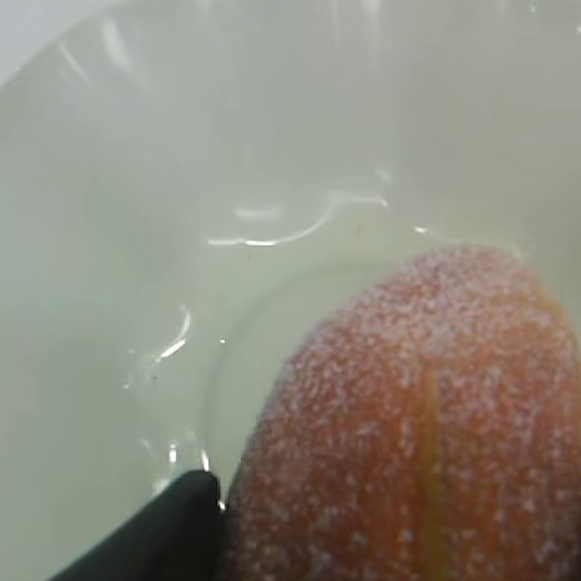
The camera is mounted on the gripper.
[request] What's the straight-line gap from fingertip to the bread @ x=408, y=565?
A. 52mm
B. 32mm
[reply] B. 32mm
